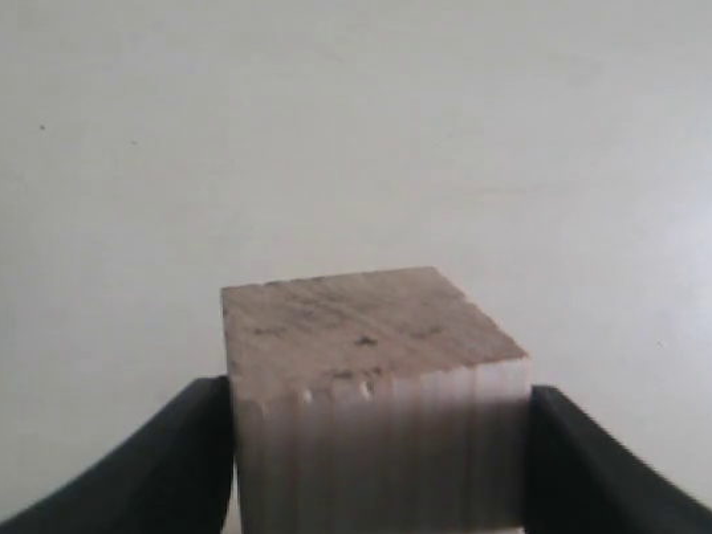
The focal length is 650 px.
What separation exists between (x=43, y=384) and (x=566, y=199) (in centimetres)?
20.3

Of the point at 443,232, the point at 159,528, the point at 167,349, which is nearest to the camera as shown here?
the point at 159,528

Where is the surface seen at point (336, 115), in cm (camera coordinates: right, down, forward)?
(-0.7, -5.3, 22.9)

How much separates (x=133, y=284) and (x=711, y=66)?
242 mm

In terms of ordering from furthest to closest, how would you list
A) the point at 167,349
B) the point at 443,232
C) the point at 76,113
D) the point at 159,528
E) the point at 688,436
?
the point at 688,436 > the point at 443,232 > the point at 167,349 > the point at 76,113 > the point at 159,528

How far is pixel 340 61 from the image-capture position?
0.742 ft

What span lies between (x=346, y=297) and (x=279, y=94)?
0.359ft

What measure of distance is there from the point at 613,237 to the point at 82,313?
20.5 cm

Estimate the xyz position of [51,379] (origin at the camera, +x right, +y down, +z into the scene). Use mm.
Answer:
(-100, 37, 220)

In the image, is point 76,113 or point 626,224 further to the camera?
point 626,224

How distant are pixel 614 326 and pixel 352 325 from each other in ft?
0.624

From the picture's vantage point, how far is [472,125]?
0.244 meters

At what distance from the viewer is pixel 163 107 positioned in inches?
8.42

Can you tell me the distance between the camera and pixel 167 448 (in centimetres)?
9.0

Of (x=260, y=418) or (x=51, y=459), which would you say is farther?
(x=51, y=459)

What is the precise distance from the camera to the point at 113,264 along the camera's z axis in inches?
8.61

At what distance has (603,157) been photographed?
261 mm

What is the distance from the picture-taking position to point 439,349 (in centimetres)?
11.6

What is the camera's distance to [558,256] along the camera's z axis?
26.4 cm

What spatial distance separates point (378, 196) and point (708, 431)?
0.642 feet

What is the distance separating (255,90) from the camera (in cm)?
22.1

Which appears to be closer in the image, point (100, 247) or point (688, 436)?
point (100, 247)

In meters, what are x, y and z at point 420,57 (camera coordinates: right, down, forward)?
(0.023, -0.075, 0.233)
